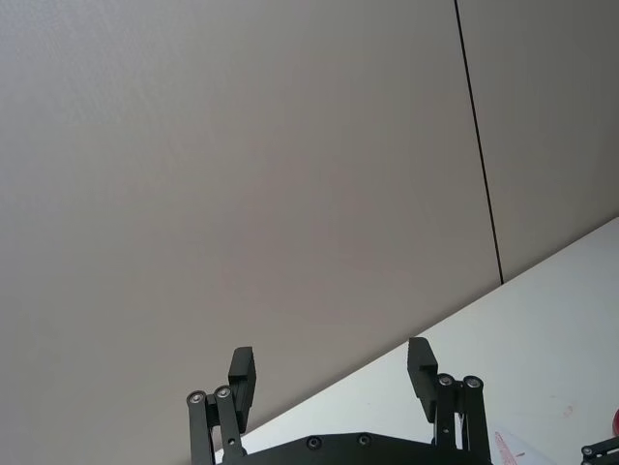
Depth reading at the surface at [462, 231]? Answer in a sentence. It's 52.1 cm away.
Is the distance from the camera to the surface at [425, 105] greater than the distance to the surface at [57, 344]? yes
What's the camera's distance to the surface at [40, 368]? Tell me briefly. Approximately 32.6 cm.
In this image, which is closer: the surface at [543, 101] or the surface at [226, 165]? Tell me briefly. The surface at [226, 165], it seems.
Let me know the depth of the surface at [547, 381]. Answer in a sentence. Its depth is about 33.2 cm.
